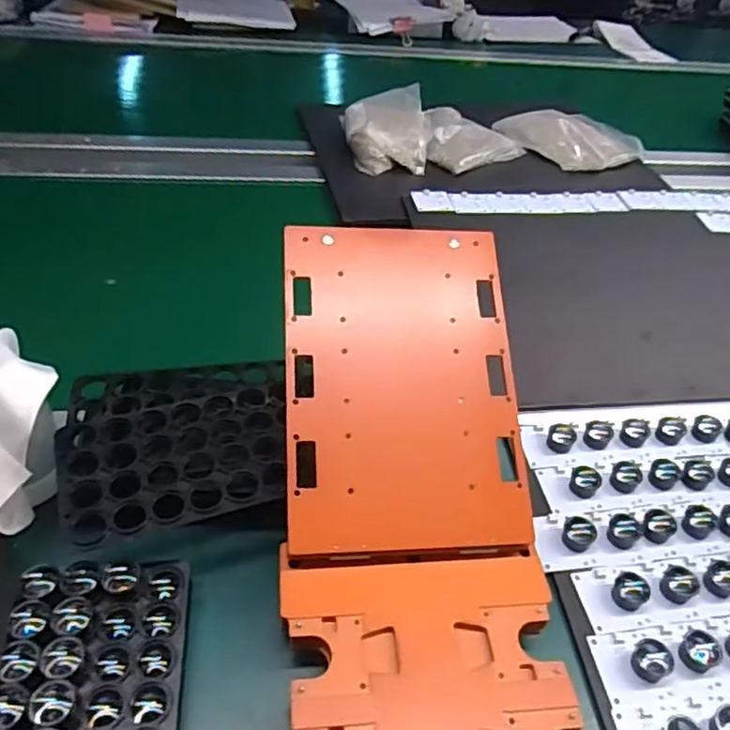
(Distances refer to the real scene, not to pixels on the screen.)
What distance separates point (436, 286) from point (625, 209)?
1.572ft

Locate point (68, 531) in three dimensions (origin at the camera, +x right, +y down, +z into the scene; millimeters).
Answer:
(-180, 101, 385)

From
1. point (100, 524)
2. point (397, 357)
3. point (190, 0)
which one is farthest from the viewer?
point (190, 0)

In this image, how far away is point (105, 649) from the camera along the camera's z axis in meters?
0.367

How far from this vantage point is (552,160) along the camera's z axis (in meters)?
0.888

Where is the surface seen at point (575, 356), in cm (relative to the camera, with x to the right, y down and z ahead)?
(21.0, -0.9, 63.1)

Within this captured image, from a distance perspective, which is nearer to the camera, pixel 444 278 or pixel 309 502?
pixel 309 502

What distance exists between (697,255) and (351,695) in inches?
25.78

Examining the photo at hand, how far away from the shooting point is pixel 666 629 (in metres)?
0.418

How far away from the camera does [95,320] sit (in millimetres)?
1010

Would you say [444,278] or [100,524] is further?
[444,278]

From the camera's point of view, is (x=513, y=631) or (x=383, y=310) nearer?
(x=513, y=631)

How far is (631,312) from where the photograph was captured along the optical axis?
2.262ft

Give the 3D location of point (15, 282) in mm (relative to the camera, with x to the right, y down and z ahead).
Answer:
(-506, -119, 918)

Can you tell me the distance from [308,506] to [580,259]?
0.497 meters

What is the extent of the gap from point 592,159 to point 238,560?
747mm

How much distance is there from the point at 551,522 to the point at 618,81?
1.216 meters

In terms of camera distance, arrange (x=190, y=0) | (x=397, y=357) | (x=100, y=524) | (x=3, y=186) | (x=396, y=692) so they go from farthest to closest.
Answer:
(x=190, y=0) > (x=3, y=186) > (x=397, y=357) > (x=100, y=524) > (x=396, y=692)

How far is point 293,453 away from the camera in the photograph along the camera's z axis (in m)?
0.410

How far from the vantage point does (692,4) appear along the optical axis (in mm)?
2373

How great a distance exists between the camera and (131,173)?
827 millimetres

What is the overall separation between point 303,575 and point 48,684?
0.487ft

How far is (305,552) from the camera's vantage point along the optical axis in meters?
0.392
